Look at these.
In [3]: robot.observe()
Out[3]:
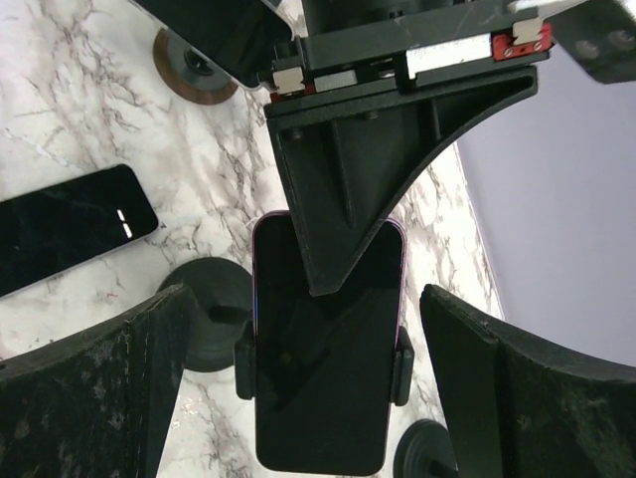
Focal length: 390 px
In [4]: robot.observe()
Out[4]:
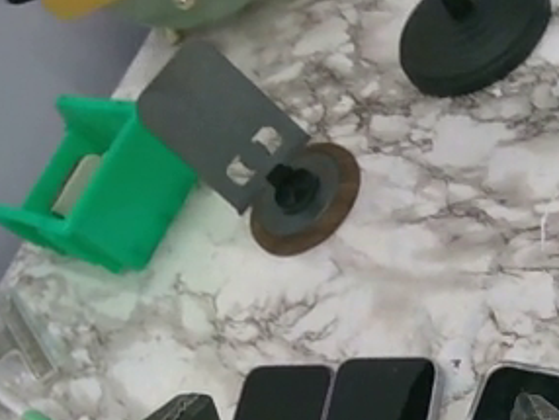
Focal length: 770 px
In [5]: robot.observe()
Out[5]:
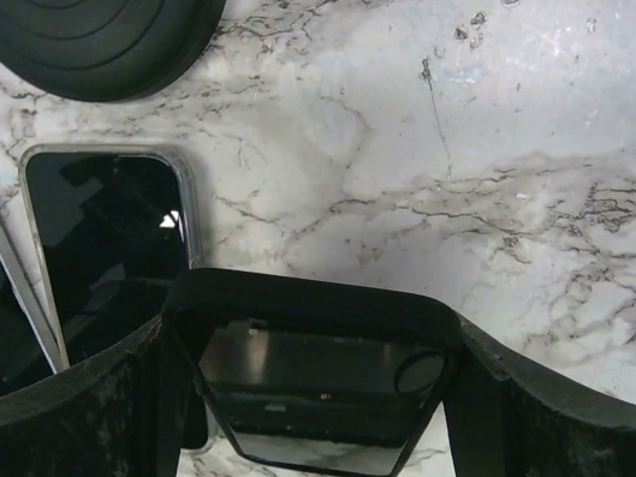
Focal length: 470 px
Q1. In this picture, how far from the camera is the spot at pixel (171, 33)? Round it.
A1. 17 cm

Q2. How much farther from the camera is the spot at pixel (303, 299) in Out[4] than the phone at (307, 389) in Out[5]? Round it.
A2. 38 cm

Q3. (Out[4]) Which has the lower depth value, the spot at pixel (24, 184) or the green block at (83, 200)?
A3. The green block at (83, 200)

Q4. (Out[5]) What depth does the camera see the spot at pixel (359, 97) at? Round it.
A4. 18 cm

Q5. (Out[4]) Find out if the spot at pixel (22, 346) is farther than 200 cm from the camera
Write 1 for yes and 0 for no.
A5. 0

